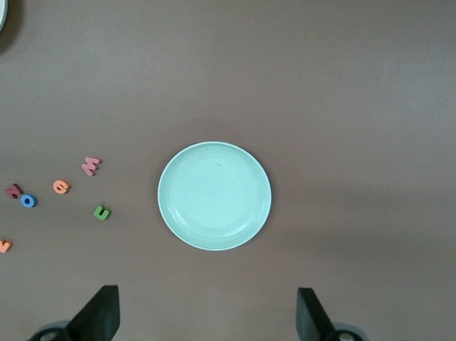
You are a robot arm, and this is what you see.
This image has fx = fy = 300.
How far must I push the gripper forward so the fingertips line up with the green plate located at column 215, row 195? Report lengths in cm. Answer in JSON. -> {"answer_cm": 38.9}
